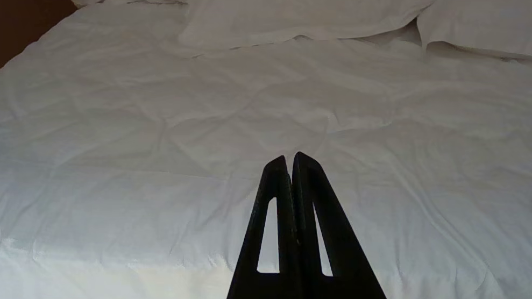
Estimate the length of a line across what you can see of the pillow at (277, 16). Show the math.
Physical span: about 59.2 cm
Edge pixels: (188, 16), (416, 16)
Apparent span = 416 - 188 = 228 px
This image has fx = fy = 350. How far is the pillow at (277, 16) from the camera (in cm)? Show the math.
Distance = focal length * physical span / apparent span = 350 * 59.2 / 228 = 90.9 cm
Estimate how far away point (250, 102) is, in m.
0.719
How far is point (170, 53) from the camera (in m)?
0.893
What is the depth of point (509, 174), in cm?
55.2
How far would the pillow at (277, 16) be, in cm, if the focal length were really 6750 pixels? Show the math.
Distance = focal length * physical span / apparent span = 6750 * 59.2 / 228 = 1752.6 cm
